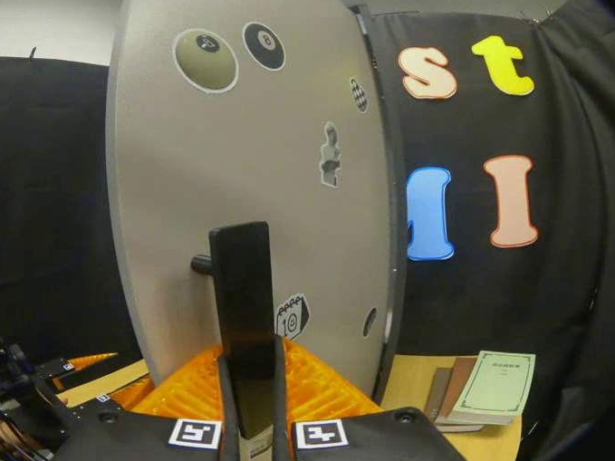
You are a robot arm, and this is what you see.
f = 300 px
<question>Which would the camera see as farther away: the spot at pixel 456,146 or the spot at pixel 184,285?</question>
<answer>the spot at pixel 456,146</answer>
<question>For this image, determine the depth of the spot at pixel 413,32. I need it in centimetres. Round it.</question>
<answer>63 cm</answer>
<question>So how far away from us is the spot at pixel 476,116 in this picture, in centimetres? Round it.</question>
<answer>63 cm</answer>
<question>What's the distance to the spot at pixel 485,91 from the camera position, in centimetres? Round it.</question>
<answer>61 cm</answer>
